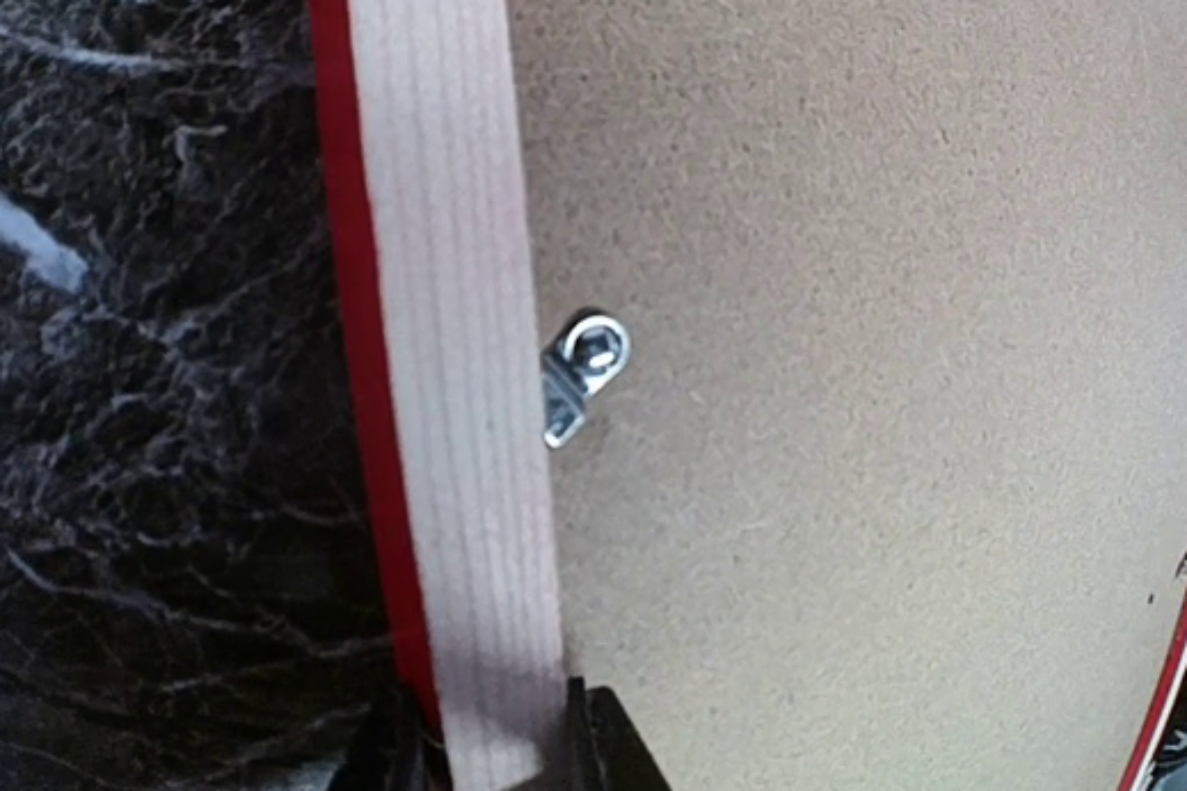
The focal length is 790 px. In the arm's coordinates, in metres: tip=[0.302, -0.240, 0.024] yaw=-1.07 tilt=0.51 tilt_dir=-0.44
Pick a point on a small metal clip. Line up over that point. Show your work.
Small metal clip: at (586, 355)
Going straight down, the gripper lands at: (497, 722)
Gap right in the picture ~ 0.013 m
Gap up in the picture ~ 0.048 m
Picture right, in the arm's axes = (cos(yaw), sin(yaw)) = (cos(-1.07), sin(-1.07)) = (0.480, -0.877)
Picture up, in the arm's axes = (-sin(yaw), cos(yaw)) = (0.877, 0.480)
Move = gap right * picture right + gap up * picture up = 0.013 * (0.480, -0.877) + 0.048 * (0.877, 0.480) = (0.048, 0.012) m
Goal = tip + move = (0.302, -0.240) + (0.048, 0.012) = (0.350, -0.228) m
Distance to move = sqrt(0.048**2 + 0.012**2) = 0.049 m
Lined up to begin with (within 0.02 m)? 0.049 >= 0.02, so no
